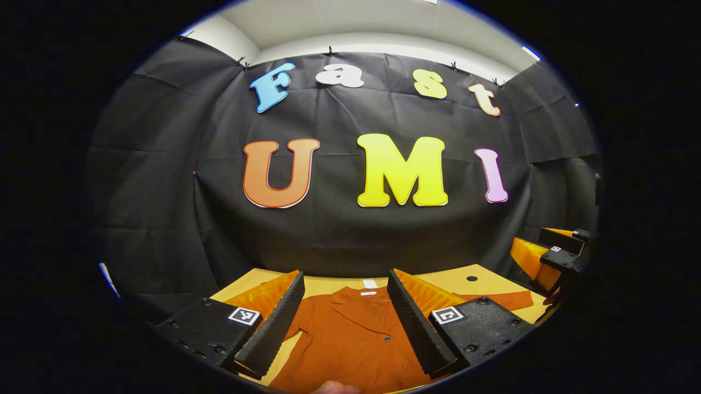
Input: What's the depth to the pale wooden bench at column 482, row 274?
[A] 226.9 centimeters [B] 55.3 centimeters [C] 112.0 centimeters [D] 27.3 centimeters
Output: B
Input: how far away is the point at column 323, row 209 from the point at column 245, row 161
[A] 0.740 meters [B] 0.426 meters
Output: B
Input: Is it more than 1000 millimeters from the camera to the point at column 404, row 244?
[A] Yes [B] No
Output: B
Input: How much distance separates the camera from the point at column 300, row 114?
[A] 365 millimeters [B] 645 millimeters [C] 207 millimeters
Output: B
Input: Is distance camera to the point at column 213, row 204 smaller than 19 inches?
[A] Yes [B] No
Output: B
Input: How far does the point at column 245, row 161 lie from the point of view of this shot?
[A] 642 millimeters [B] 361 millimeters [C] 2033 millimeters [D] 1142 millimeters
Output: A
